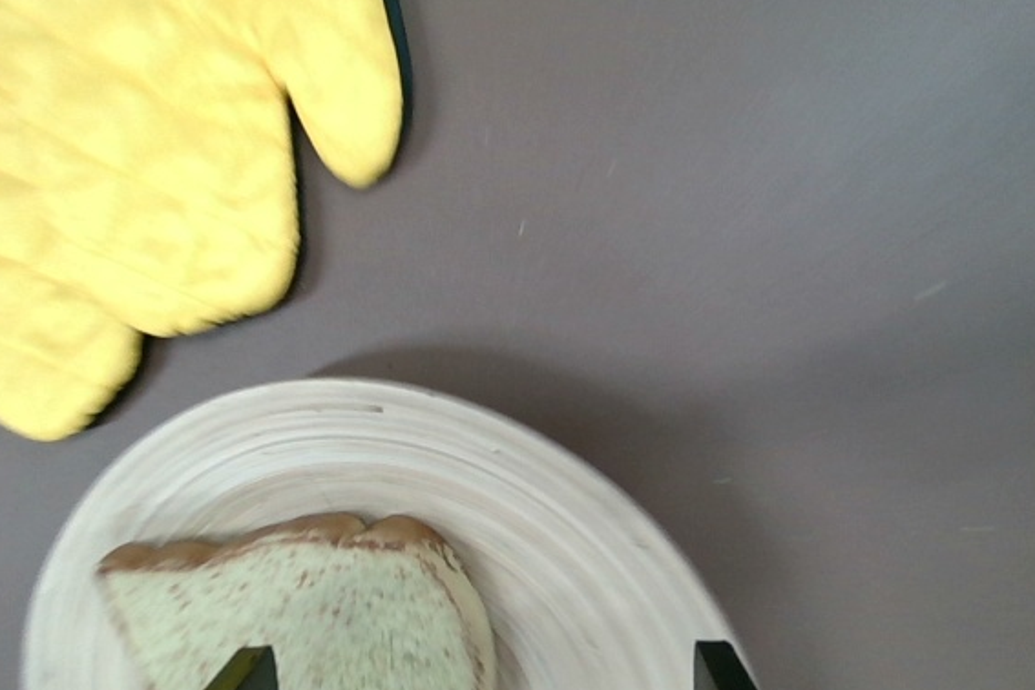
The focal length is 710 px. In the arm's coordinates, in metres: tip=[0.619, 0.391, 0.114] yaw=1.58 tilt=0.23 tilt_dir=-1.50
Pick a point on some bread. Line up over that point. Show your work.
Bread: pixel (311, 643)
Spot straight below the gripper: (556, 539)
Offset right in the picture ≈ -0.092 m
Offset up in the picture ≈ -0.044 m
Picture right, in the arm's axes = (cos(yaw), sin(yaw)) = (cos(1.58), sin(1.58)) = (-0.009, 1.000)
Picture up, in the arm's axes = (-sin(yaw), cos(yaw)) = (-1.000, -0.009)
Move = offset right × picture right + offset up × picture up = -0.092 × (-0.009, 1.000) + (-0.044) × (-1.000, -0.009) = (0.045, -0.092) m
Goal = tip + move = (0.619, 0.391) + (0.045, -0.092) = (0.664, 0.299) m
Length of the move = √(0.045² + (-0.092)²) = 0.102 m
Lined up before moving (within 0.02 m)? 0.102 ≥ 0.02, so no
